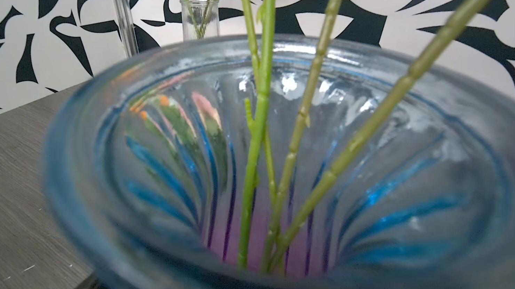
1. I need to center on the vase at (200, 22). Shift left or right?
Going by the photo, left.
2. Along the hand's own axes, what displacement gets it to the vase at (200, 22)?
It's 5.9 cm to the left, 7.2 cm up and 39.6 cm forward.
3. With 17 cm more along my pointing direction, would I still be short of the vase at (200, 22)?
Yes
